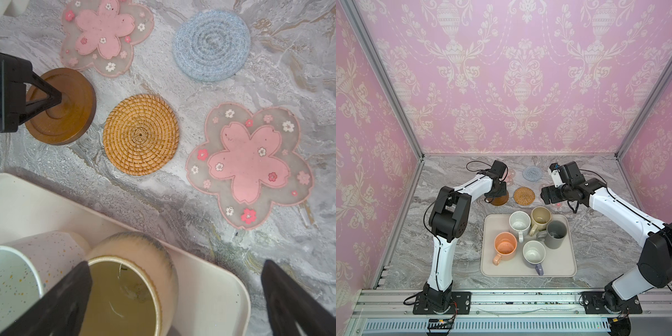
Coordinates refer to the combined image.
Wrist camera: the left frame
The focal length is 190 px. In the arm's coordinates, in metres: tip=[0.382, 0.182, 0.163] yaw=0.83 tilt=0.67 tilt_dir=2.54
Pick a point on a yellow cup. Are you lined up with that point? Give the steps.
Yellow cup: pixel (134, 252)
Going straight down, the gripper lands at: (185, 230)
Offset right in the image ≈ -0.041 m
Offset up in the image ≈ -0.007 m
Image right, in the arm's axes = (cos(yaw), sin(yaw)) = (cos(0.83), sin(0.83)) = (0.675, 0.738)
Image up, in the arm's axes = (-sin(yaw), cos(yaw)) = (-0.738, 0.675)
Move = offset right * image right + offset up * image up = -0.041 * (0.675, 0.738) + (-0.007) * (-0.738, 0.675) = (-0.023, -0.035) m
Goal = tip + move = (0.382, 0.182) + (-0.023, -0.035) = (0.359, 0.147) m
Length of the move = sqrt((-0.023)^2 + (-0.035)^2) = 0.042 m
Lined up (within 0.02 m)? 0.042 >= 0.02, so no
